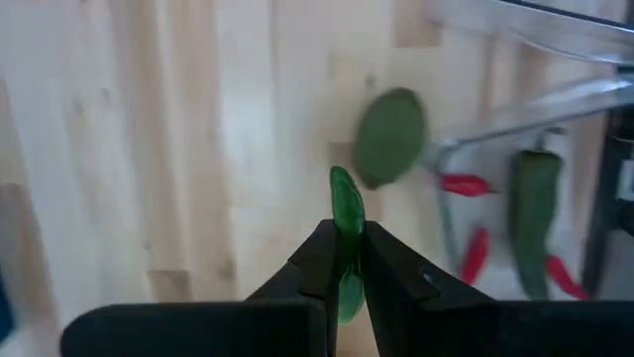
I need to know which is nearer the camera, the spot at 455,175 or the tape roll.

There isn't a tape roll in this view.

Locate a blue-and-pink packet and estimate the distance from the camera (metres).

The camera can't see the blue-and-pink packet from here.

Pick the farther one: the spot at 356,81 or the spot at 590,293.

The spot at 590,293

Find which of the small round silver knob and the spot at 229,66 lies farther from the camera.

This image doesn't seem to have a small round silver knob in it.

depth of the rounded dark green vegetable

About 0.227 m

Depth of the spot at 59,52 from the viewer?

About 0.253 m

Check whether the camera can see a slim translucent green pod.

Yes

